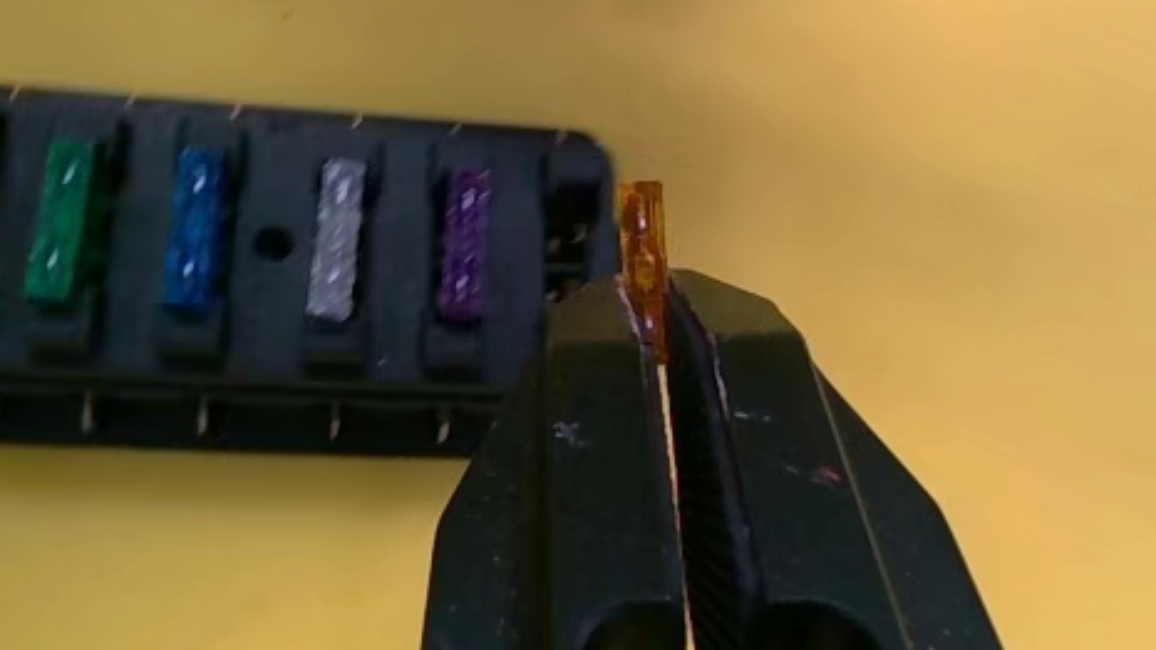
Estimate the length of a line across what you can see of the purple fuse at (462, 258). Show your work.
Actual size ≈ 2.0 cm
Endpoints: (459, 322), (468, 173)
Size in pixels = √((468 − 459)² + (322 − 173)²) = 149 px
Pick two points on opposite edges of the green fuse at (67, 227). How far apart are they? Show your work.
Actual size ≈ 2.1 cm
Endpoints: (53, 303), (83, 142)
Size in pixels = √((83 − 53)² + (303 − 142)²) = 164 px
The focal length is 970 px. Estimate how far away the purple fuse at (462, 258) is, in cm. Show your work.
Distance from the camera = focal length × actual size ÷ size in pixels = 970 × 2.0 ÷ 149 = 13.0 cm
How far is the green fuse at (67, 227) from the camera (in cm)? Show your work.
Distance from the camera = focal length × actual size ÷ size in pixels = 970 × 2.1 ÷ 164 = 12.4 cm
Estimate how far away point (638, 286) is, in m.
0.094
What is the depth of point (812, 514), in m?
0.063
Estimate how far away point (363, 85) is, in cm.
15.2
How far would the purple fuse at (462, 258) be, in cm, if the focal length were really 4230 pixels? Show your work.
Distance from the camera = focal length × actual size ÷ size in pixels = 4230 × 2.0 ÷ 149 = 56.8 cm
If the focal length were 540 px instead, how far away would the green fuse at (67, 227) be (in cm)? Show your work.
Distance from the camera = focal length × actual size ÷ size in pixels = 540 × 2.1 ÷ 164 = 6.9 cm
